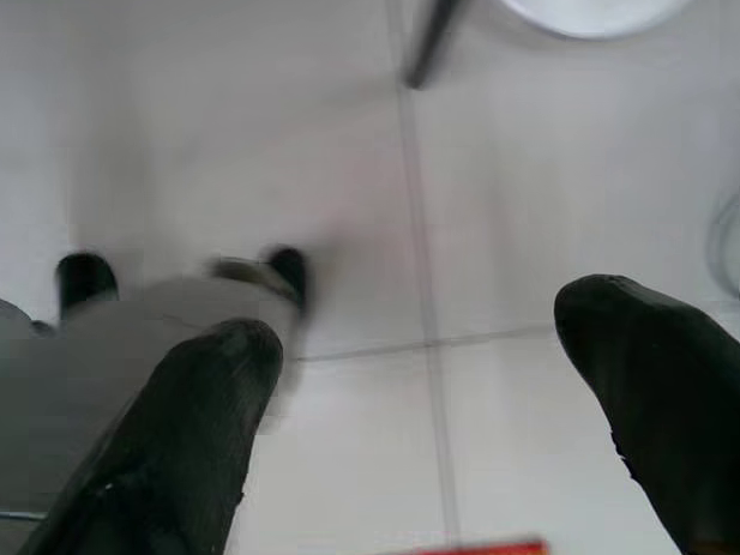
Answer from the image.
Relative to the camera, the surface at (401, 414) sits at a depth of 631 mm.
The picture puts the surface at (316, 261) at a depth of 617 mm.
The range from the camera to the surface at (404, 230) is 615 mm.
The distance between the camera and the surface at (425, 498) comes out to 640 mm.
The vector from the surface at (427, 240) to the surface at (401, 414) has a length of 229 mm.
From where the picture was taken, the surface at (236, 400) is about 82 mm away.
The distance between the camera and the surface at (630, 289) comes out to 83 mm.
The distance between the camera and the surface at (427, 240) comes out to 616 mm.
